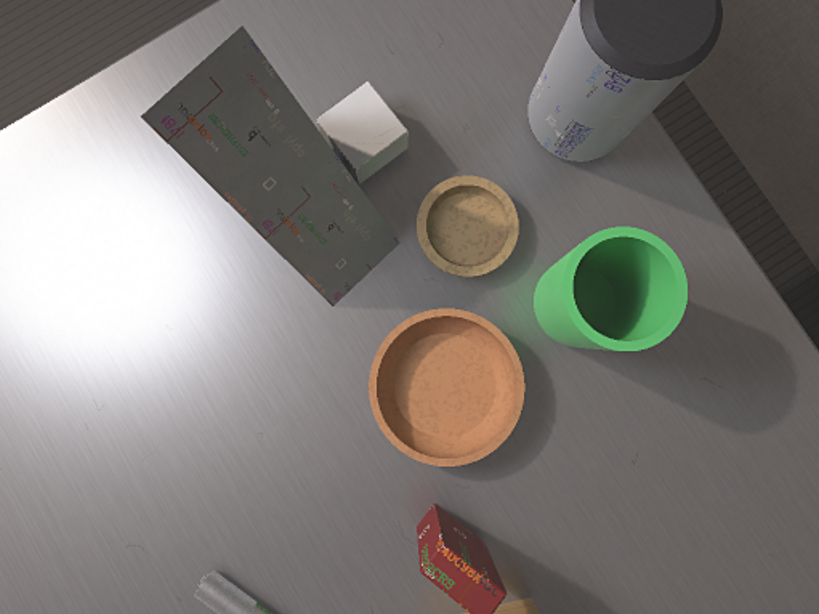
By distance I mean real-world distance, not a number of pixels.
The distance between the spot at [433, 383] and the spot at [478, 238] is 7.8 cm.
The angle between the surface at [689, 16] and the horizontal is 0 degrees.
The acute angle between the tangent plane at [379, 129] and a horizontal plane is 0 degrees.
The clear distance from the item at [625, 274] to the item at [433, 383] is 2.0 cm.
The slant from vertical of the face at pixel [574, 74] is 0 degrees.
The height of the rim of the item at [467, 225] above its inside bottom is 1.0 cm.
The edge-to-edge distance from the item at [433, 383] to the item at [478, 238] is 1.8 cm.
